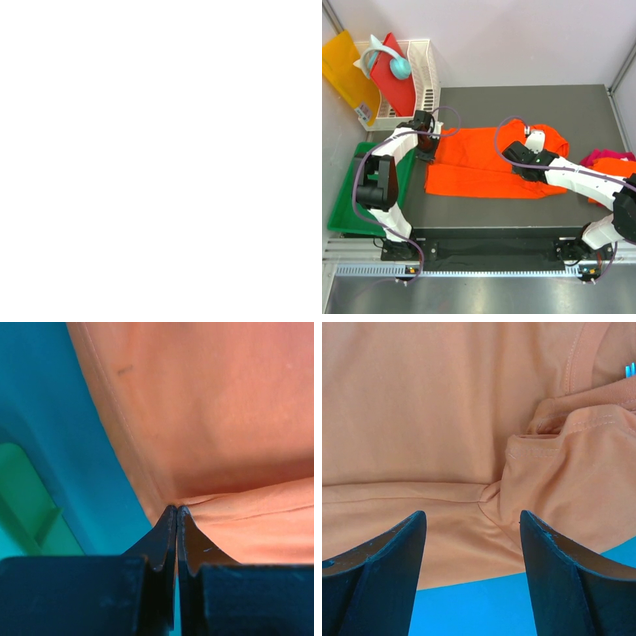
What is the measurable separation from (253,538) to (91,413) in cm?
13.9

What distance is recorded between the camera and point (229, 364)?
12.7cm

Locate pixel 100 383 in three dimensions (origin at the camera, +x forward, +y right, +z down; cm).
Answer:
(13.7, -3.0, -5.1)

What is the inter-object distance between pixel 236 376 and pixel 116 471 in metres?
0.094

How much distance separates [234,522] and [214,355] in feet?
0.348

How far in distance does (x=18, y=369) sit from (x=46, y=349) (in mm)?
20

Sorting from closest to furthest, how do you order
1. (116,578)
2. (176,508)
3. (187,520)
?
(116,578) < (187,520) < (176,508)

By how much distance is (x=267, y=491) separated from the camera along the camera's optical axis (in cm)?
16.2

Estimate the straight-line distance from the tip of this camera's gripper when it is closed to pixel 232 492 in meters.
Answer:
0.046

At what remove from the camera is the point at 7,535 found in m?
0.123

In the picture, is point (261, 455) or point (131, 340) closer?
point (131, 340)

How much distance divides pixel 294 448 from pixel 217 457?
4.7cm

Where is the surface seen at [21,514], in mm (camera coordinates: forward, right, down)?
(145, -74, 20)

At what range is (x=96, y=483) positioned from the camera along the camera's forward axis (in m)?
0.178

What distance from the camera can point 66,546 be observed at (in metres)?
0.191

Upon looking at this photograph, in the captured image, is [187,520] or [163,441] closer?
[187,520]

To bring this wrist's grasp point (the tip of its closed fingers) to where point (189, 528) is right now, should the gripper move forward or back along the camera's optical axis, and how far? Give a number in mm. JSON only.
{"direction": "back", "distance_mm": 42}

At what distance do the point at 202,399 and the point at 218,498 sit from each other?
2.59 inches

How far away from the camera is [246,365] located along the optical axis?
127 mm

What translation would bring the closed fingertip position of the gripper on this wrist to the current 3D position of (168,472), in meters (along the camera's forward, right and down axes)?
(0.017, -0.004, -0.023)

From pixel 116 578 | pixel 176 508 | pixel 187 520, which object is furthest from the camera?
pixel 176 508

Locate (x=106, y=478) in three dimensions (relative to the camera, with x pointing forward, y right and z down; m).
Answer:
(0.175, -0.034, 0.000)

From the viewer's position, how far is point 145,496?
18.0cm

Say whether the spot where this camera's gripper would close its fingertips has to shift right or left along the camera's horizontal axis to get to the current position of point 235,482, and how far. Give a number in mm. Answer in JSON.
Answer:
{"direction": "right", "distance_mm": 41}

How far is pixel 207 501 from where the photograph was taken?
0.169 meters

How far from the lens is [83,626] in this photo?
0.097 feet

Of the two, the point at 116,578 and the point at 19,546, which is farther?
the point at 19,546
